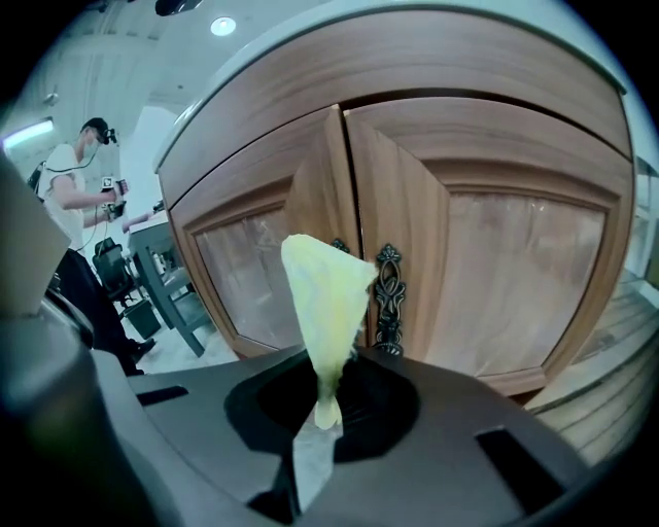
The camera sees the spot at (272, 215) at a depth of 0.110 meters.
Of the spot at (206, 336) and the spot at (402, 206), nearest the camera position is the spot at (402, 206).
The camera is separated from the spot at (439, 224) by 0.072 meters.
In camera coordinates, the spot at (221, 207) has a depth of 0.123 meters.
